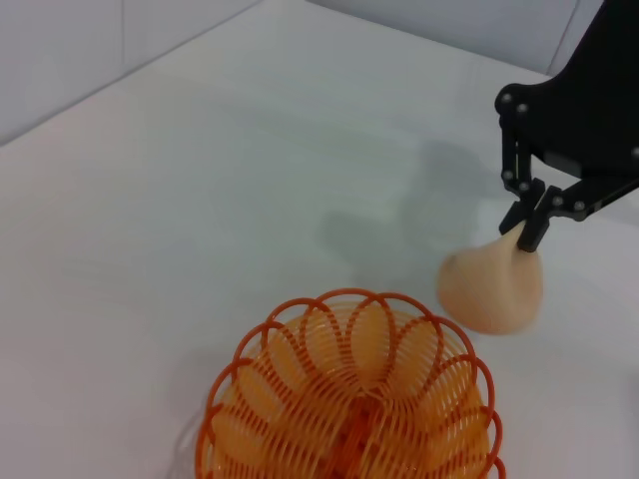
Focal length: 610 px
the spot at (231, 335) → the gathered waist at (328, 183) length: Can't see any gathered waist
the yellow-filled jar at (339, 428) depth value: No yellow-filled jar in view
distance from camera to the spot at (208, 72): 63.7cm
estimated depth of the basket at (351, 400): 32.7cm
